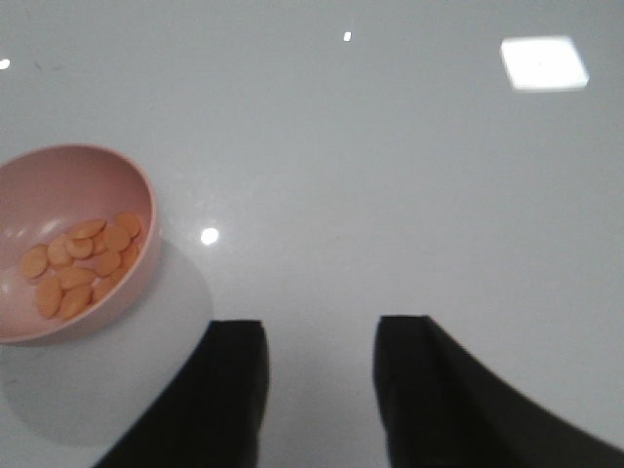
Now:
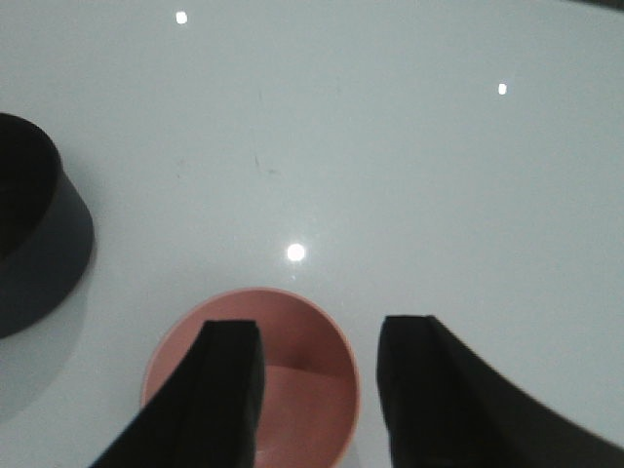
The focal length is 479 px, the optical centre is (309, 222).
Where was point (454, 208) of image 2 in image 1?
[243, 30]
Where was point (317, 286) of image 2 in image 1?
[128, 135]
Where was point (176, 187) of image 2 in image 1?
out of view
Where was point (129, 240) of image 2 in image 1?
out of view
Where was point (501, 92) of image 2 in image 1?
out of view
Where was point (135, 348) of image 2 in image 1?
out of view
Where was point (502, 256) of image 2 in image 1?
[295, 53]
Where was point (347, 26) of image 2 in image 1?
out of view
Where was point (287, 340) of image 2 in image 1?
[95, 172]
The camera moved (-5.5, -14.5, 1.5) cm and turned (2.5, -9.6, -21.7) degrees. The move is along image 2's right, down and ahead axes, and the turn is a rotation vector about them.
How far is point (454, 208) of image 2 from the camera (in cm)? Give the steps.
Same point in image 1: (243, 30)
Lens distortion: small
Corrected for the turn = (243, 30) rotated by (-2.5, 9.6, 21.7) degrees = (393, 57)
Parallax in y = 57 − 208 = -151 px
Pixels from centre = 57 − 222 = -165 px
Depth = (focal length × move down − pixels from centre × move ahead) ÷ parallax = (479 × (-14.5) − (-165) × 1.5) ÷ (-151) = (-6945.5 − (-247.5)) ÷ (-151) = -6698 ÷ (-151) = 44.4 cm
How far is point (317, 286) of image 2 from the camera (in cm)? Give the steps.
Same point in image 1: (128, 135)
Lens distortion: small
Corrected for the turn = (128, 135) rotated by (-2.5, 9.6, 21.7) degrees = (253, 116)
Parallax in y = 116 − 286 = -170 px
Pixels from centre = 116 − 222 = -106 px
Depth = (focal length × move down − pixels from centre × move ahead) ÷ parallax = (479 × (-14.5) − (-106) × 1.5) ÷ (-170) = (-6945.5 − (-159)) ÷ (-170) = -6786.5 ÷ (-170) = 39.9 cm
